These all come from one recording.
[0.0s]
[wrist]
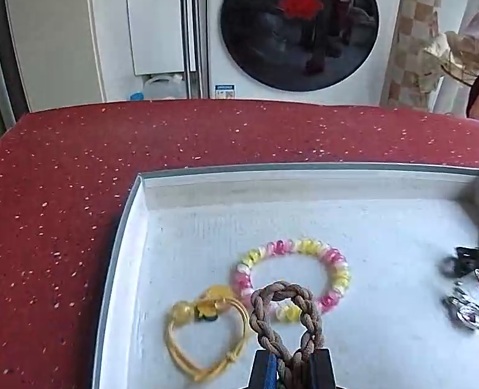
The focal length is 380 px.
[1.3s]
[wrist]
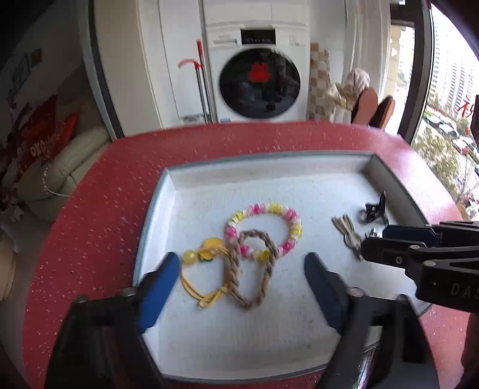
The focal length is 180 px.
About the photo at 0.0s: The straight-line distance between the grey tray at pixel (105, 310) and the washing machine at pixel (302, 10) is one thousand one hundred twenty-four millimetres.
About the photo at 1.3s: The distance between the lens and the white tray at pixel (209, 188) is two hundred twenty-six millimetres.
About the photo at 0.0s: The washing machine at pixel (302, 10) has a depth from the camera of one thousand seventy-four millimetres.
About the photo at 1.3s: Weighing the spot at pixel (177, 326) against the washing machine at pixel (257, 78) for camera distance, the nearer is the spot at pixel (177, 326).
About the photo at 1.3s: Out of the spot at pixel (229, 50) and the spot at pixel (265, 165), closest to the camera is the spot at pixel (265, 165).
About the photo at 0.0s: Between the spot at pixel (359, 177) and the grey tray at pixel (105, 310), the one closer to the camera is the grey tray at pixel (105, 310).
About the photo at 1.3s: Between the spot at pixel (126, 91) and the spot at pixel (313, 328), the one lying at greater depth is the spot at pixel (126, 91).
